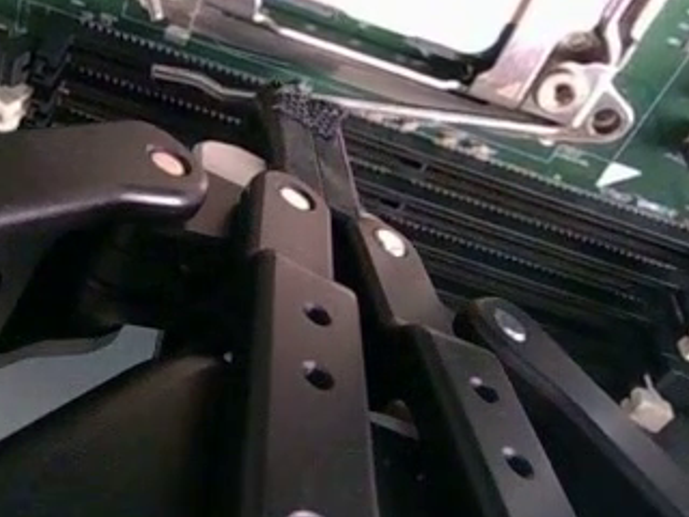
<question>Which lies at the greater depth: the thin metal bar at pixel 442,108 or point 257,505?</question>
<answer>The thin metal bar at pixel 442,108.</answer>
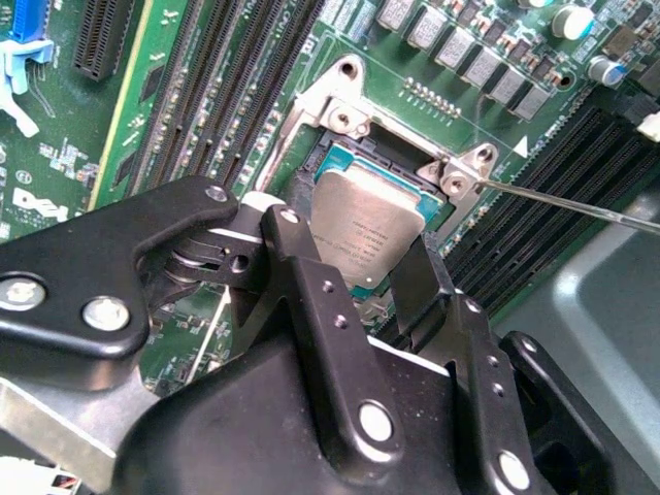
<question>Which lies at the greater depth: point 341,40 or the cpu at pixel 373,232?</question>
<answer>The cpu at pixel 373,232.</answer>
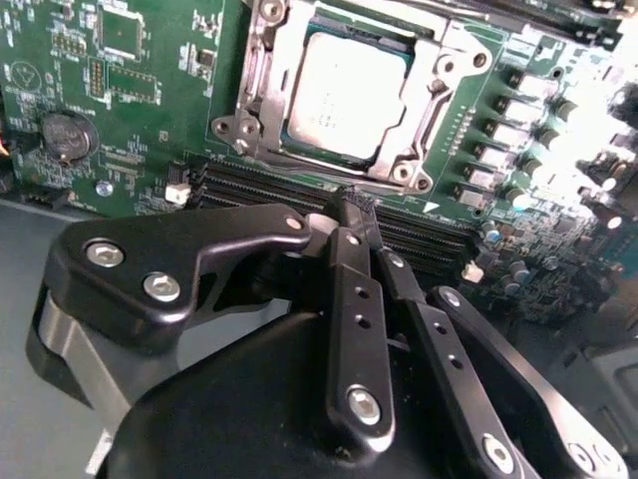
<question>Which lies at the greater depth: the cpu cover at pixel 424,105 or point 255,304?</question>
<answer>The cpu cover at pixel 424,105.</answer>
